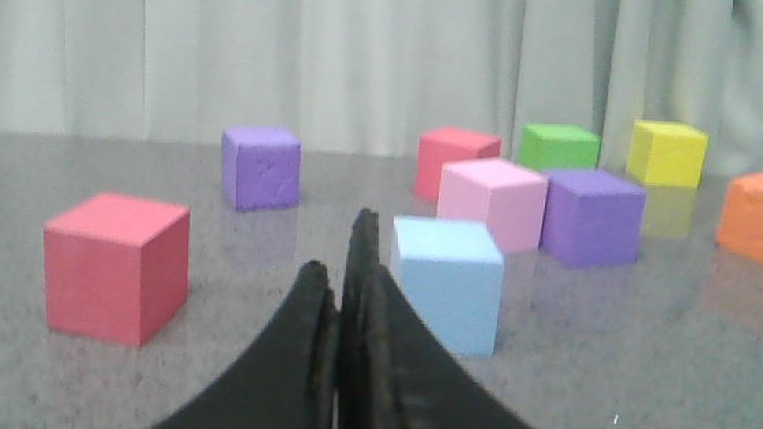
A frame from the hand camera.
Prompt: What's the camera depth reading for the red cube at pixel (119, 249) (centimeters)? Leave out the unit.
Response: 36.2

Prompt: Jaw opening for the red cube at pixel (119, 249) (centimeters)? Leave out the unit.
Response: 8.0

